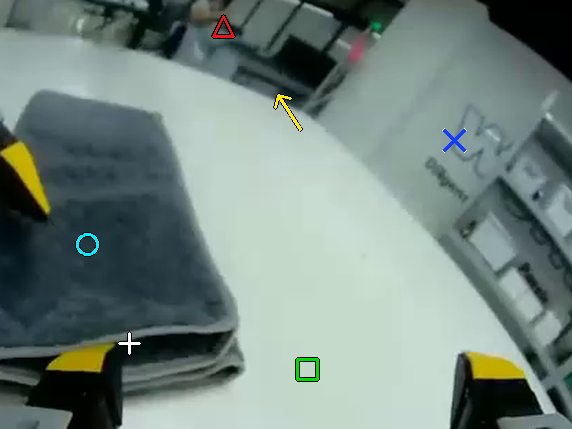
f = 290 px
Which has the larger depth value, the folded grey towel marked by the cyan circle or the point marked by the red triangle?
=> The point marked by the red triangle is further away.
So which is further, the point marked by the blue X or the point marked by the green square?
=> Looks like the point marked by the blue X.
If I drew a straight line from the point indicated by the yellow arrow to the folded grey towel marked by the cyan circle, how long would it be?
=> They're about 269 cm apart.
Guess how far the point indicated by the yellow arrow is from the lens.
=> Estimated at 259 cm.
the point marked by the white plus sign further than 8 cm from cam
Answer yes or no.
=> Yes
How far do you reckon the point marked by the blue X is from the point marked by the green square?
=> My estimate is 263 cm.
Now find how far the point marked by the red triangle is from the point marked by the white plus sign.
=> It's about 300 cm.
